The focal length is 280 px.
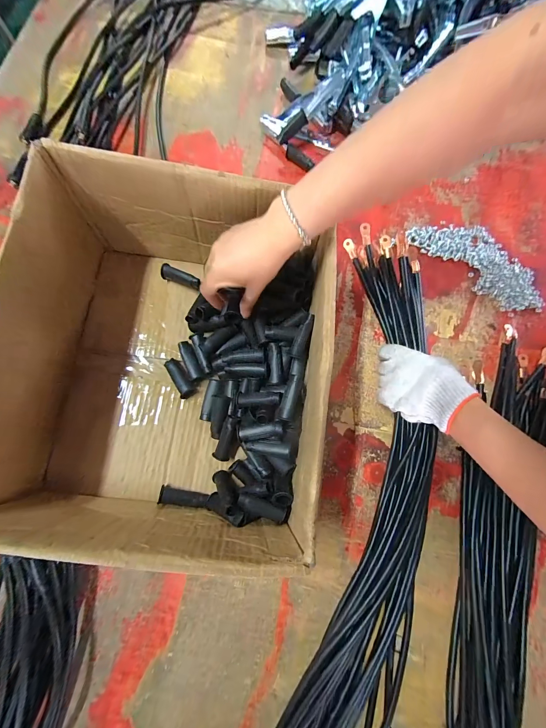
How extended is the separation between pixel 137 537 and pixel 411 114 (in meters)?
0.447

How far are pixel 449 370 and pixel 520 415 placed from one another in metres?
0.171

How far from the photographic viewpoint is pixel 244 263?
32.0 centimetres

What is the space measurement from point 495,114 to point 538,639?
586 mm

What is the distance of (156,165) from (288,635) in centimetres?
59.6

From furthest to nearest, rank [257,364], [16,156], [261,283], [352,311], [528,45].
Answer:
1. [16,156]
2. [352,311]
3. [257,364]
4. [261,283]
5. [528,45]

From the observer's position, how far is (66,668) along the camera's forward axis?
12.91 inches

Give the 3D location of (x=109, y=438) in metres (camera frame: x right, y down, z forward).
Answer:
(-0.225, 0.107, 0.384)

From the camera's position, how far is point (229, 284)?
13.23 inches

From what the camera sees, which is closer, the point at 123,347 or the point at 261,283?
the point at 261,283

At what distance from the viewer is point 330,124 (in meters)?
0.590

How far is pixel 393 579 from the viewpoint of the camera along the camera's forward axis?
35.7 centimetres

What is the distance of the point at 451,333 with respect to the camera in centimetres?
46.9

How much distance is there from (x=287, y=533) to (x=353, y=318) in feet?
1.125

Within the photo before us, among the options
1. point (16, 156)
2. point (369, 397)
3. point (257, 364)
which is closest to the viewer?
point (257, 364)

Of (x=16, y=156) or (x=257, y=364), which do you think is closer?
(x=257, y=364)

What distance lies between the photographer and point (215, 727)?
1.050ft

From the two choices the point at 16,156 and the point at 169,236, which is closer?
the point at 169,236

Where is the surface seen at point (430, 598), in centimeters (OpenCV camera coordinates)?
(21.2, 31.8, 34.8)

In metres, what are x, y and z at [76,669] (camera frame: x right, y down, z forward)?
(-0.253, 0.398, 0.332)

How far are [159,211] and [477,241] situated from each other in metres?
0.525

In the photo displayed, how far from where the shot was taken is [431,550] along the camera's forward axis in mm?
372

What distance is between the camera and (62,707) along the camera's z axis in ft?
1.054
